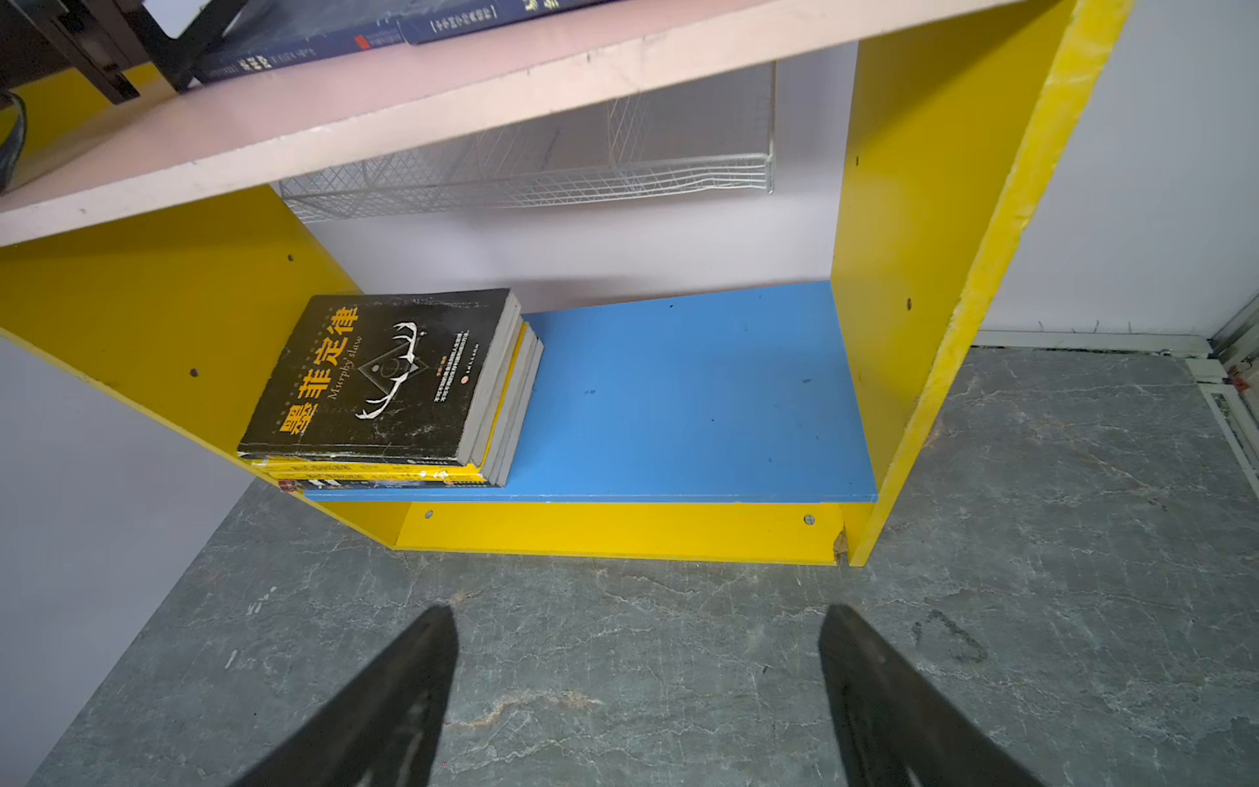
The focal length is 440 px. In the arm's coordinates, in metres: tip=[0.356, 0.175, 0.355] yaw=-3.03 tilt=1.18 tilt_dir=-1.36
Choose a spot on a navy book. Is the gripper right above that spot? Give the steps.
Navy book: at (282, 34)
Spot straight below the gripper: (737, 738)
Gap right in the picture: about -0.134 m
Gap up in the picture: about 0.207 m
Picture right, in the arm's axes = (cos(yaw), sin(yaw)) = (cos(-3.03), sin(-3.03)) = (-0.994, -0.111)
Picture up, in the arm's axes = (-sin(yaw), cos(yaw)) = (0.111, -0.994)
Move = gap right * picture right + gap up * picture up = -0.134 * (-0.994, -0.111) + 0.207 * (0.111, -0.994) = (0.156, -0.191) m
New position = tip + move = (0.356, 0.175) + (0.156, -0.191) = (0.512, -0.016) m
Length of the move = sqrt(0.156^2 + (-0.191)^2) = 0.247 m
Lined up (within 0.02 m)? 0.247 >= 0.02, so no
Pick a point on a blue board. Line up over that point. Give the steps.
Blue board: at (697, 400)
Spot straight below the gripper: (737, 738)
Gap right in the picture: about 0.009 m (measured parallel to the ground, though from here the point appears left of the landing spot)
Gap up in the picture: about 0.203 m
Picture right, in the arm's axes = (cos(yaw), sin(yaw)) = (cos(-3.03), sin(-3.03)) = (-0.994, -0.111)
Picture up, in the arm's axes = (-sin(yaw), cos(yaw)) = (0.111, -0.994)
Move = gap right * picture right + gap up * picture up = 0.009 * (-0.994, -0.111) + 0.203 * (0.111, -0.994) = (0.014, -0.203) m
New position = tip + move = (0.356, 0.175) + (0.014, -0.203) = (0.370, -0.028) m
Length of the move = sqrt(0.014^2 + (-0.203)^2) = 0.203 m
Already lined up (within 0.02 m)? 0.203 >= 0.02, so no
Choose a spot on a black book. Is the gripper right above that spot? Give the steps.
Black book: at (382, 381)
Spot straight below the gripper: (737, 738)
Gap right in the picture: about -0.240 m
Gap up in the picture: about 0.213 m
Picture right, in the arm's axes = (cos(yaw), sin(yaw)) = (cos(-3.03), sin(-3.03)) = (-0.994, -0.111)
Picture up, in the arm's axes = (-sin(yaw), cos(yaw)) = (0.111, -0.994)
Move = gap right * picture right + gap up * picture up = -0.240 * (-0.994, -0.111) + 0.213 * (0.111, -0.994) = (0.262, -0.185) m
New position = tip + move = (0.356, 0.175) + (0.262, -0.185) = (0.618, -0.010) m
Length of the move = sqrt(0.262^2 + (-0.185)^2) = 0.321 m
Lined up (within 0.02 m)? 0.321 >= 0.02, so no
